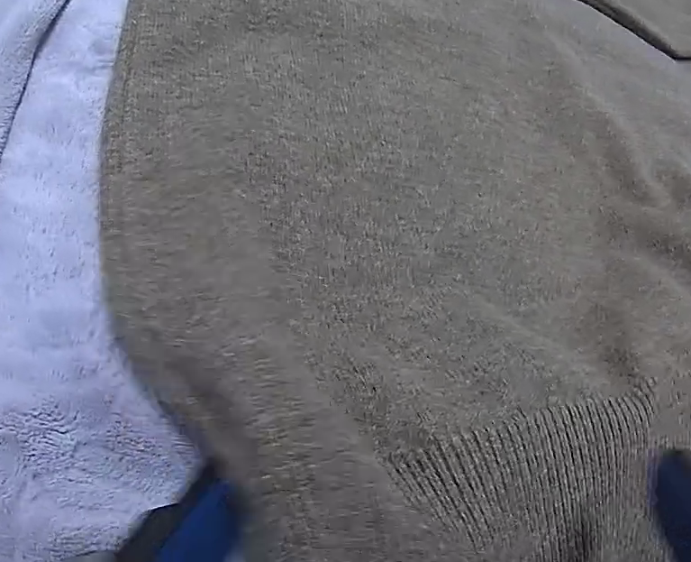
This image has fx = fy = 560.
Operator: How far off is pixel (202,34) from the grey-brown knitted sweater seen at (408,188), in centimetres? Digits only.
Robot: 9.2
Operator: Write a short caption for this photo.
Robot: A brown-grey knit with a ribbed edge lies on a fluffy pale lavender fabric, with blue gripper tips at the bottom.
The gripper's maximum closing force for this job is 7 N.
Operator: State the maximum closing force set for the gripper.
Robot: The maximum closing force is 7 N.
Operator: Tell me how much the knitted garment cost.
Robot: I can't tell the garment's price from a photo.
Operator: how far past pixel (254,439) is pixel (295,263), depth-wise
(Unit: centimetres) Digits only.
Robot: 3.9
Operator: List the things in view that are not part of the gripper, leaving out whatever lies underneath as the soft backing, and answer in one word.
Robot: Sweater
